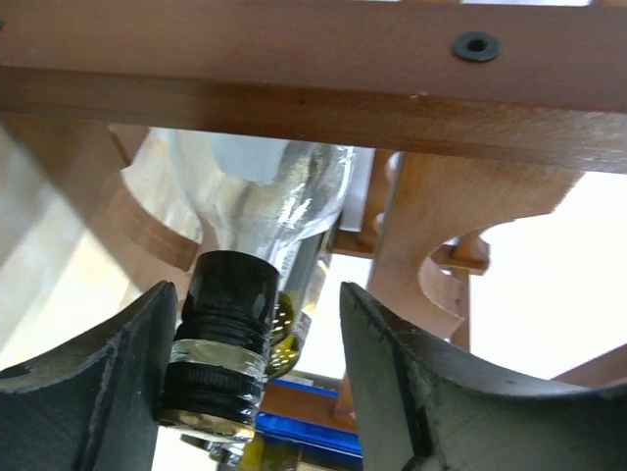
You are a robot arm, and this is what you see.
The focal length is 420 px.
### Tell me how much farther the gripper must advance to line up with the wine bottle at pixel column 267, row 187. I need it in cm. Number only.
1.5

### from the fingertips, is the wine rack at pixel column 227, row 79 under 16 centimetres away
yes

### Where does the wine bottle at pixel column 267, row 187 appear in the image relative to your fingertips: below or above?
above

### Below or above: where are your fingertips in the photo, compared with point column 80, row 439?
above

